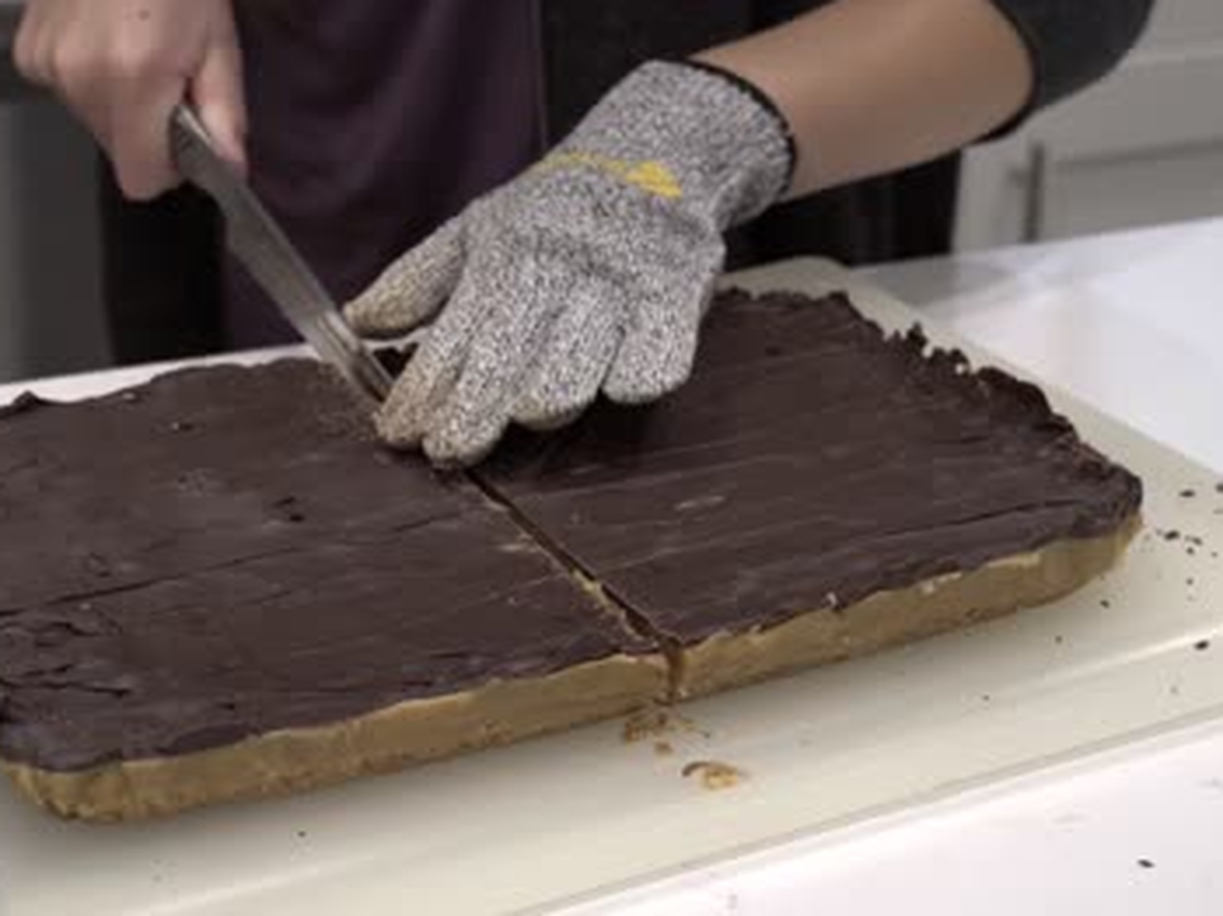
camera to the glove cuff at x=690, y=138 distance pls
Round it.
That's 1.18 meters.
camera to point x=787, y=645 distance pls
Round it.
That's 1.01 meters.
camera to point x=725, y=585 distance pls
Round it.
That's 1.01 meters.
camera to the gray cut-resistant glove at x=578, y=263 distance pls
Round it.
That's 1.12 meters.
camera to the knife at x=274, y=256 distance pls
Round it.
That's 1.16 meters.
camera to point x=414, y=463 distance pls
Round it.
That's 1.09 meters.
